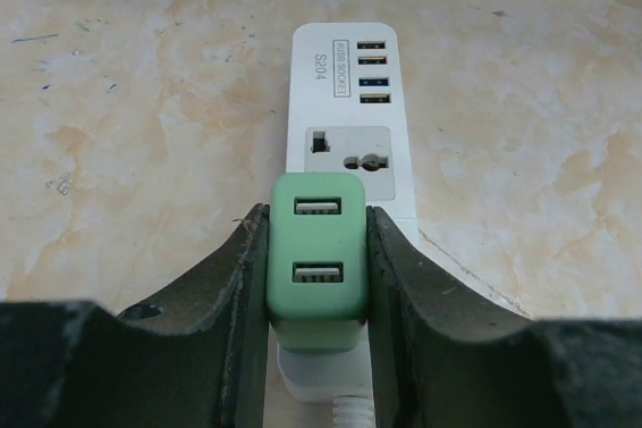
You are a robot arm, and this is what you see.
The side-to-side move that centers the gripper on the power strip near x=346, y=99 is 0.4 inches right.
Looking down the gripper's axis, the fingertips are behind the power strip near x=346, y=99 by 2.8 inches.
From the end effector fingertips to the green plug near x=317, y=280 it is 1.3 inches.
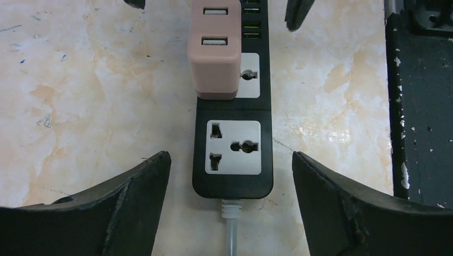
The side-to-side move that centers the gripper on the black power strip near x=214, y=186 is 0.4 inches left.
Looking down the gripper's axis, the fingertips are behind the plug near x=214, y=49 by 0.6 inches.
